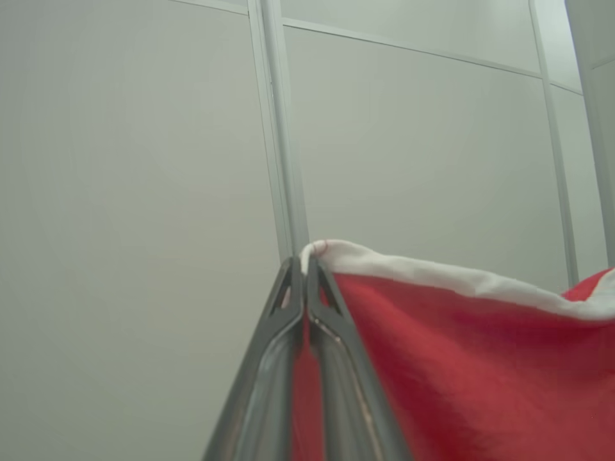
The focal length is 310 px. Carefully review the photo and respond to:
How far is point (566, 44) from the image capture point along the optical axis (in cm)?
117.0

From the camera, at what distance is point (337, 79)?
2.348ft

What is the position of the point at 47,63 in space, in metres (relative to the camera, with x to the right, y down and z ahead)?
(-0.395, -0.254, 0.474)

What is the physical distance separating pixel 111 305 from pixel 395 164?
65.2cm

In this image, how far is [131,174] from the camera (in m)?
0.512

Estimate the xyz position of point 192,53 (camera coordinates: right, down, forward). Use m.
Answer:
(-0.207, -0.321, 0.578)

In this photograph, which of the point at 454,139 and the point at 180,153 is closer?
the point at 180,153

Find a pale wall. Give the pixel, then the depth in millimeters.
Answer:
(93, 191), 485 millimeters

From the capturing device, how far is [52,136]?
0.468 metres

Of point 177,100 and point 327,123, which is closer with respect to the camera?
point 177,100

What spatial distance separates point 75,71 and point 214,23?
26.0 cm

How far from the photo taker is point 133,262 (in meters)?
0.499

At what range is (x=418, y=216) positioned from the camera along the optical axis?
782 mm

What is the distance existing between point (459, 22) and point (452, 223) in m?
0.597

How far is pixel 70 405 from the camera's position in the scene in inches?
17.21

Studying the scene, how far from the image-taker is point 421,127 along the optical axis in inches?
32.08

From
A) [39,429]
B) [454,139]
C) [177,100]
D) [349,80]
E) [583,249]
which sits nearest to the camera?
[39,429]

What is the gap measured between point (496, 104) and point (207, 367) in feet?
3.510
